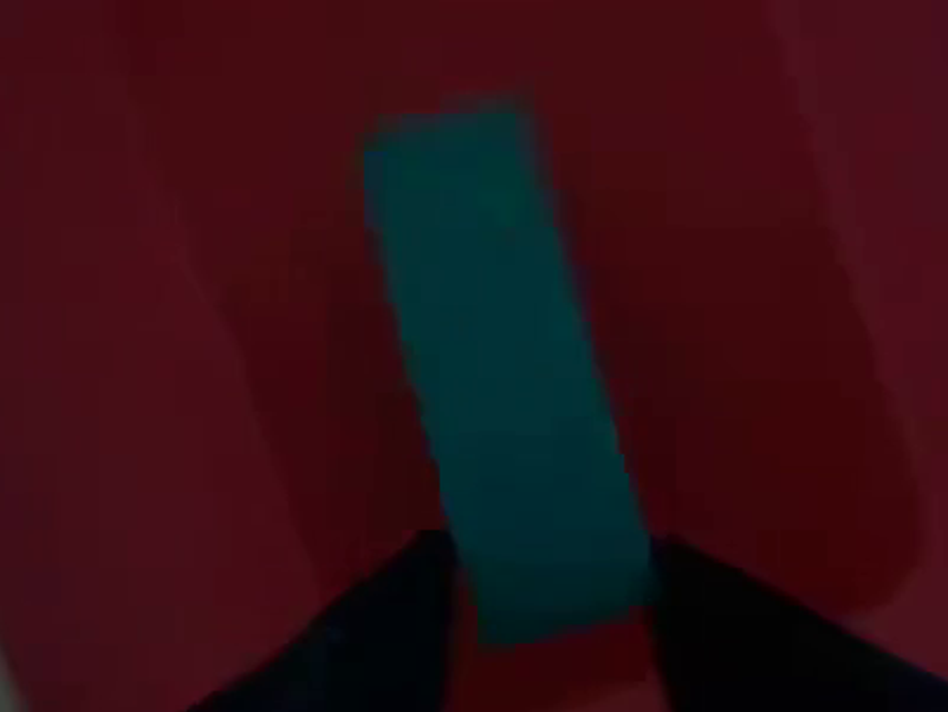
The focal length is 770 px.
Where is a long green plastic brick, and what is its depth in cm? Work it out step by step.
Position in the image: (509, 382)
Opposite edges: (431, 115), (575, 627)
Span in the image = sqrt((575 - 431)**2 + (627 - 115)**2) = 532 px
True span ~ 7.0 cm
Distance from the camera = focal length * true span / span in the image = 770 * 7.0 / 532 = 10.1 cm
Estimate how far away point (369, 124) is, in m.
0.134
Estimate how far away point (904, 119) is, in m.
0.128
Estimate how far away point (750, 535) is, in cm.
13.9
